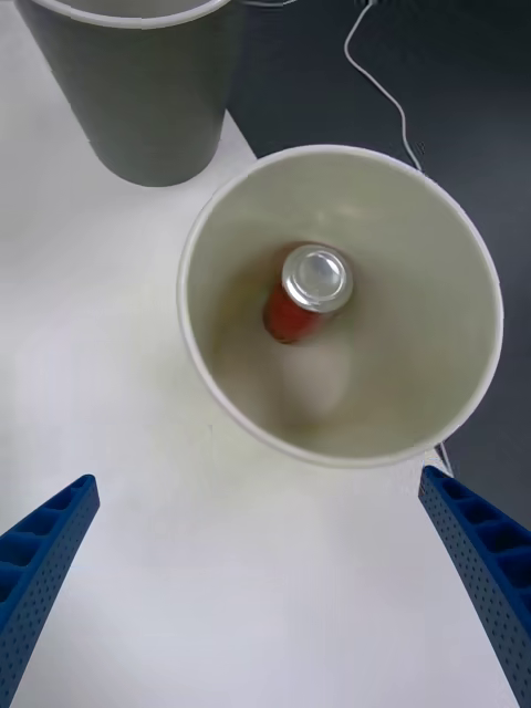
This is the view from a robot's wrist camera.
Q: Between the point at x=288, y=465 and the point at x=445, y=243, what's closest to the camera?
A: the point at x=445, y=243
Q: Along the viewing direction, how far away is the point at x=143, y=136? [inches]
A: approx. 16.4 inches
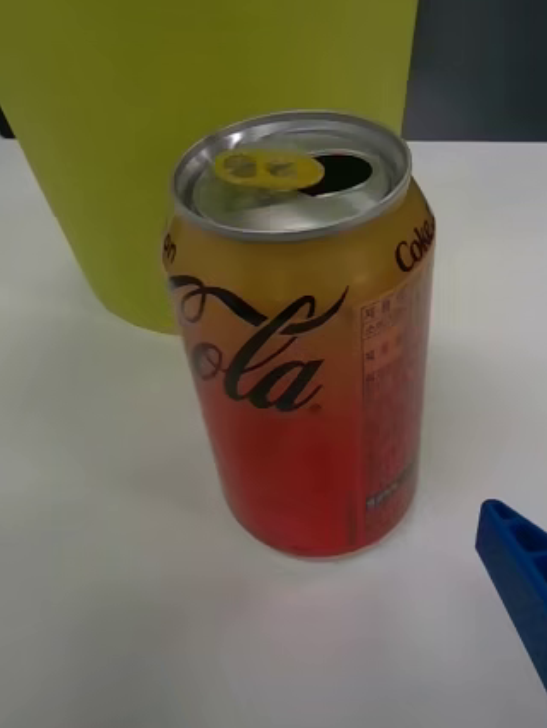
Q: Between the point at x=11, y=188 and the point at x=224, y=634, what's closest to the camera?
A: the point at x=224, y=634
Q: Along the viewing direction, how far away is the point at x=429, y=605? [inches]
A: approx. 7.8 inches
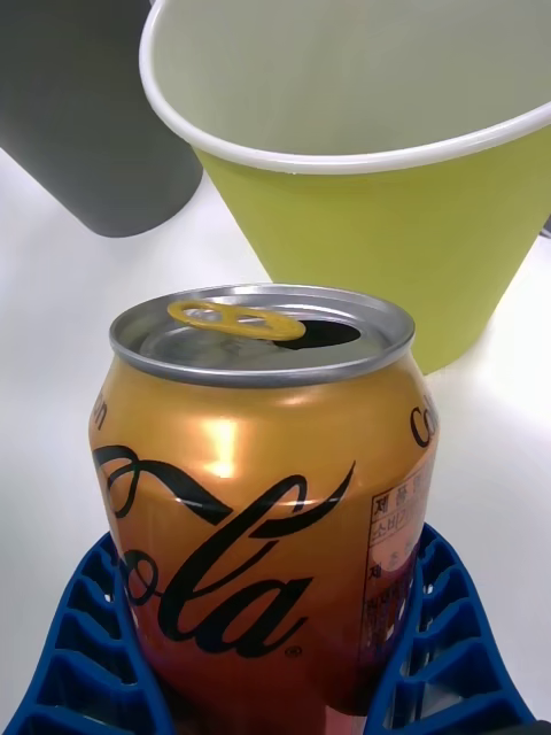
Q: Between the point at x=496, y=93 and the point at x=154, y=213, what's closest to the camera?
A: the point at x=496, y=93
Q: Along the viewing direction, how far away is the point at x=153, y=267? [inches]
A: approx. 18.1 inches
